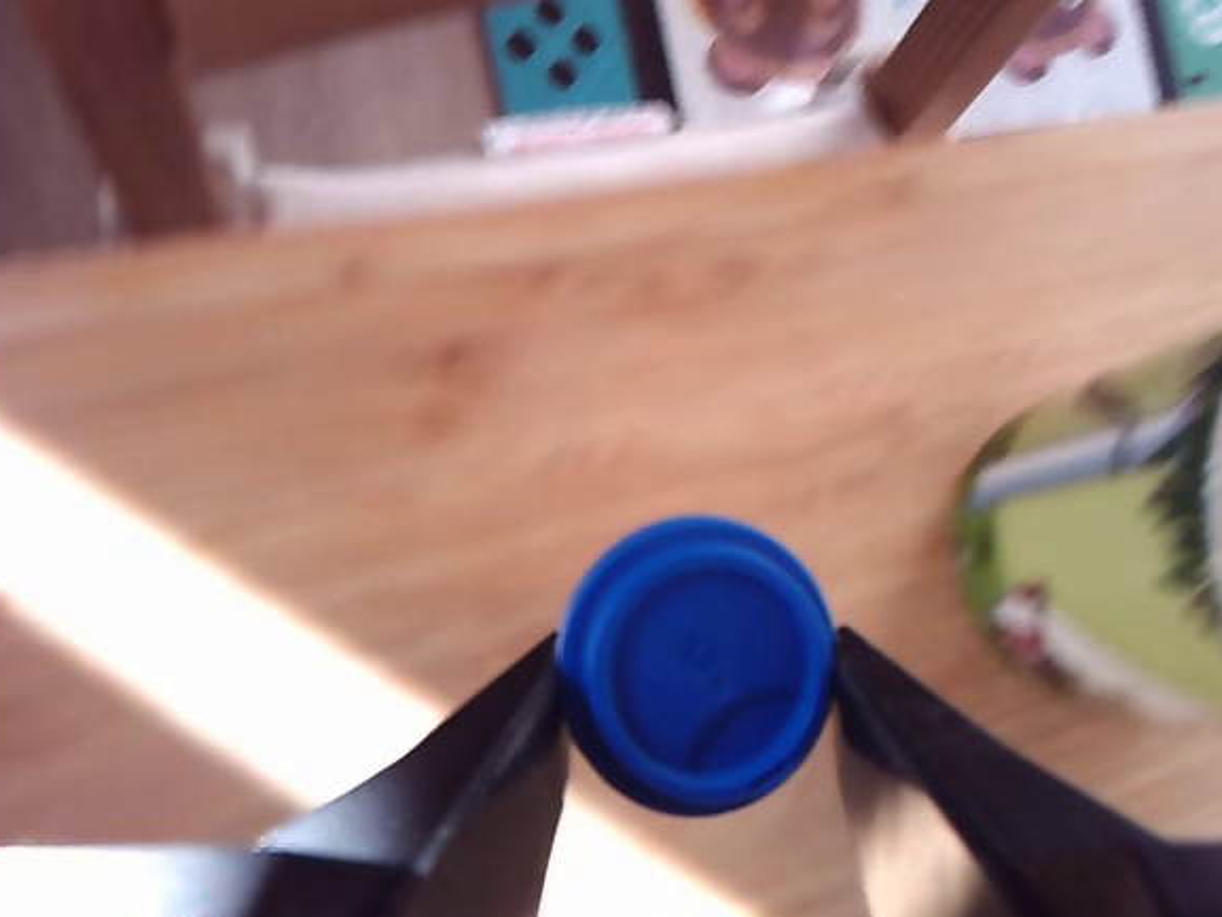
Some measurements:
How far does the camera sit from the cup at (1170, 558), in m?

0.160 m

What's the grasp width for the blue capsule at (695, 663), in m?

0.033 m

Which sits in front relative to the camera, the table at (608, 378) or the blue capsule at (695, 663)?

the blue capsule

